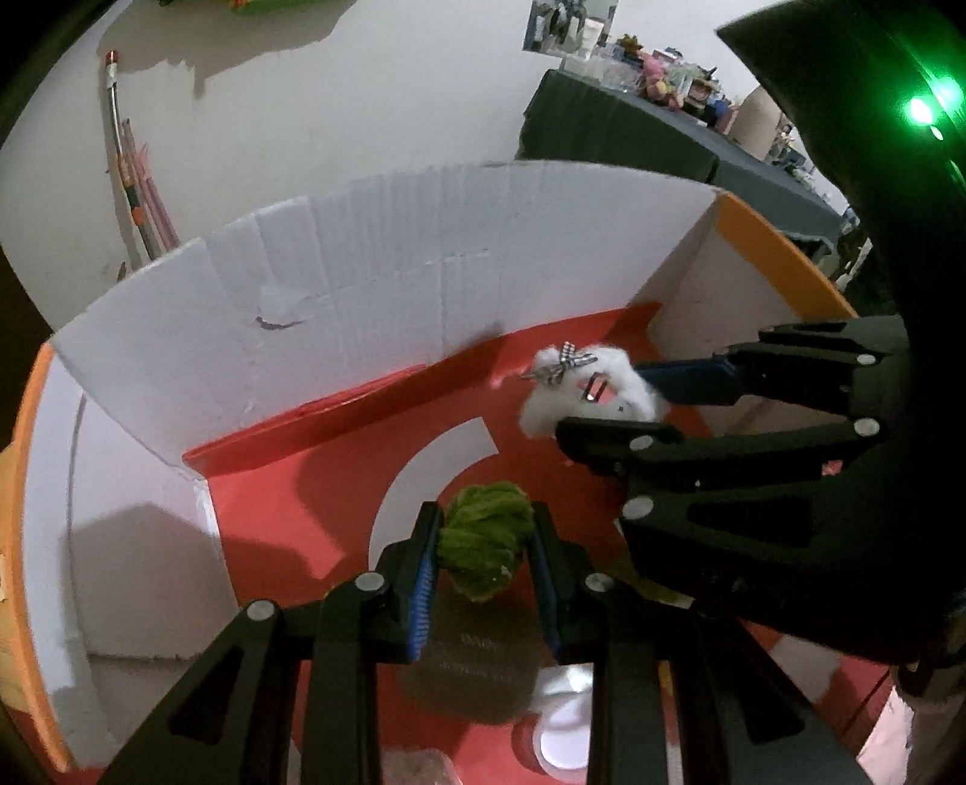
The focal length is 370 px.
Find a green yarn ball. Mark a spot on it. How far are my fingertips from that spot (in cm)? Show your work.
Where the fingertips would meet: at (482, 517), depth ≈ 13.1 cm
Green yarn ball: at (483, 547), depth ≈ 10.1 cm
Ahead = object depth - fingertip depth = 10.1 - 13.1 = -3.0 cm
Right of the fingertips ≈ 0.0 cm
Down from the fingertips ≈ 0.1 cm
Straight-line distance = √(ahead² + right² + down²) = √((-3.0)² + 0.0² + 0.1²) = 3.0 cm
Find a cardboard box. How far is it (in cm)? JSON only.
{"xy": [339, 302], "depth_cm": 11.2}
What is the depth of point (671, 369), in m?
0.139
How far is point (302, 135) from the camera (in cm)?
69.7
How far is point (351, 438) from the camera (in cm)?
15.9
